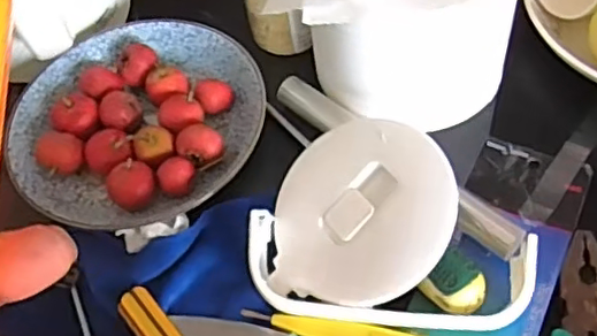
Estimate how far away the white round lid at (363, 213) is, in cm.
42.4
